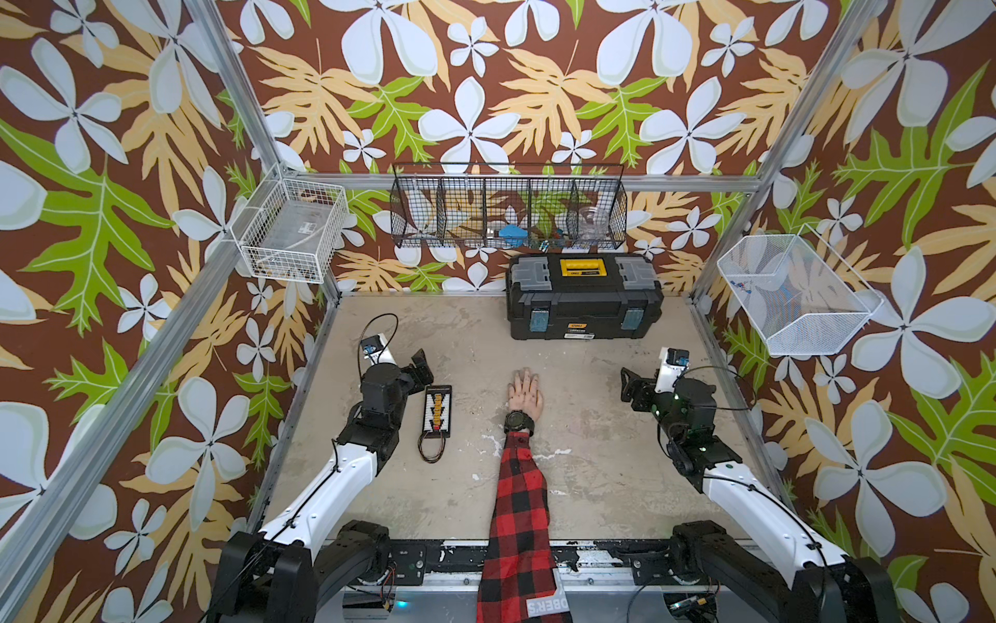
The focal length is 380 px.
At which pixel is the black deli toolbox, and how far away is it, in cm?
(550, 296), 98.7 cm
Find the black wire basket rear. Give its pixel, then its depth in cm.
(471, 204), 100.5 cm
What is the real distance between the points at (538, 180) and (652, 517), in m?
0.81
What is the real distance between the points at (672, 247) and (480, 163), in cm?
62.3
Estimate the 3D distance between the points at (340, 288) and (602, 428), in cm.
93.1
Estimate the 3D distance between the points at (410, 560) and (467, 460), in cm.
23.1
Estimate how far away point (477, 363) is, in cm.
106.5
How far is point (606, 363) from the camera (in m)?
1.06
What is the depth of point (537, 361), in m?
1.07
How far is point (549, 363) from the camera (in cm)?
106.9
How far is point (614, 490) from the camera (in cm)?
85.2
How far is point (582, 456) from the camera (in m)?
0.90
